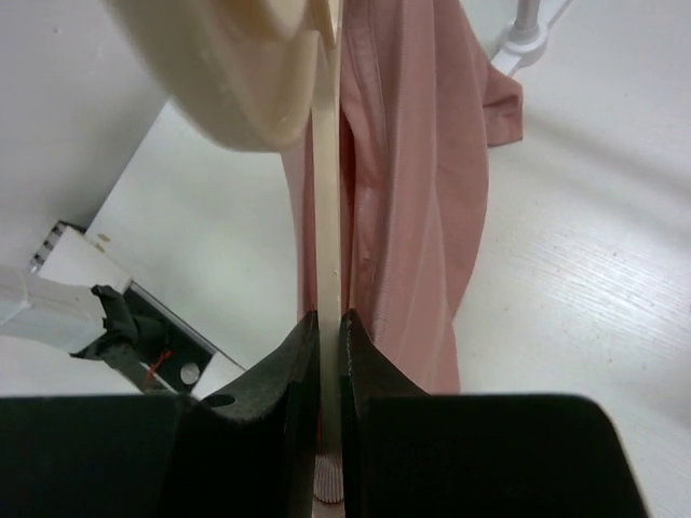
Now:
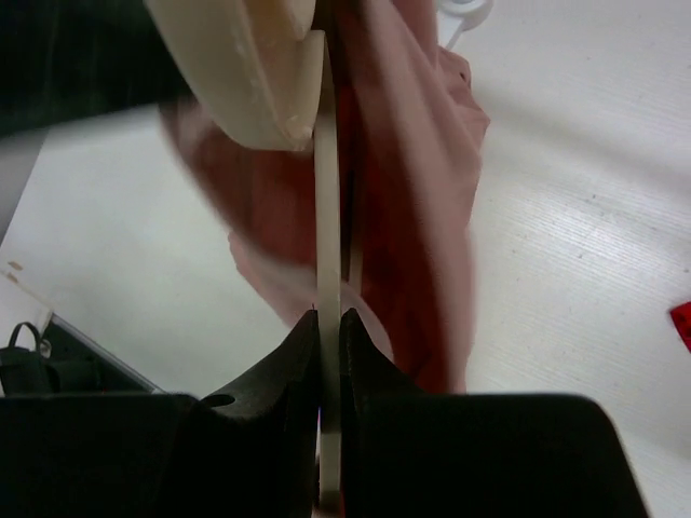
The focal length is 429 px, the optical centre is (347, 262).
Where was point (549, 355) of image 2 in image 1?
[583, 338]
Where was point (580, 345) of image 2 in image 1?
[612, 331]
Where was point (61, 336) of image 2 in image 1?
[137, 300]
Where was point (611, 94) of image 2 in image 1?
[645, 123]
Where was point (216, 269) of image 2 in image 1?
[286, 249]
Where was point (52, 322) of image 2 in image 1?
[130, 288]
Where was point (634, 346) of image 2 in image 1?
[662, 334]
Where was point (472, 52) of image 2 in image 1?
[526, 84]
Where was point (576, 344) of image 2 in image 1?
[608, 330]
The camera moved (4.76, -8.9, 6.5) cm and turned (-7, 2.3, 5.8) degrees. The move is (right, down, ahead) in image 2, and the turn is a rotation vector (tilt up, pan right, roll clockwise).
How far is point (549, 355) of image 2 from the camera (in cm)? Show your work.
Same point in image 1: (583, 338)
Lens distortion: small
With the camera's turn undone = (583, 338) rotated by (7, -2.3, -5.8) degrees = (562, 261)
Parallax in y = 261 - 355 = -94 px
Pixels from centre = 261 - 262 = -1 px
Depth = (focal length * move down - pixels from centre * move ahead) / parallax = (429 * (-8.9) - (-1) * 6.5) / (-94) = (-3818.1 - (-6.5)) / (-94) = -3811.6 / (-94) = 40.5 cm
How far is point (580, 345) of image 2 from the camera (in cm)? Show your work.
Same point in image 1: (612, 331)
Lens distortion: small
With the camera's turn undone = (612, 331) rotated by (7, -2.3, -5.8) degrees = (590, 252)
Parallax in y = 252 - 345 = -93 px
Pixels from centre = 252 - 262 = -10 px
Depth = (focal length * move down - pixels from centre * move ahead) / parallax = (429 * (-8.9) - (-10) * 6.5) / (-93) = (-3818.1 - (-65)) / (-93) = -3753.1 / (-93) = 40.4 cm
